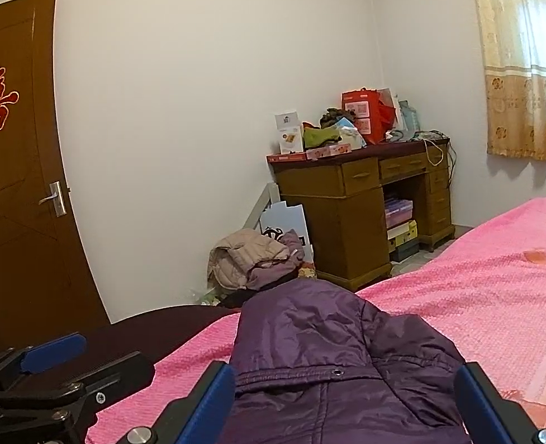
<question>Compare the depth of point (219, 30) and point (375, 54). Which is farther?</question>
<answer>Point (375, 54).</answer>
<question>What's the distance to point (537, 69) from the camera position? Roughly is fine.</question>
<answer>1.4 m.</answer>
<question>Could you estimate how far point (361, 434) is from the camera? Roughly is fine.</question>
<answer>0.2 m.</answer>
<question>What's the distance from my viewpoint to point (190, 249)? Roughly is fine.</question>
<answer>1.8 m.</answer>
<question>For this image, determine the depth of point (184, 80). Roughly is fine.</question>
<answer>1.7 m.</answer>
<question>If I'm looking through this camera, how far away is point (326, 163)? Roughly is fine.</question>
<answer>1.6 m.</answer>
